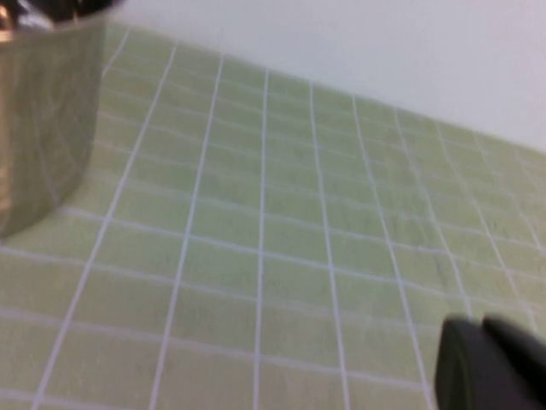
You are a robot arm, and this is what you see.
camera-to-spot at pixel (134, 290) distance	0.29 m
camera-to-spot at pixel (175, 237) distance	0.33 m
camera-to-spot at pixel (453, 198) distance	0.47 m
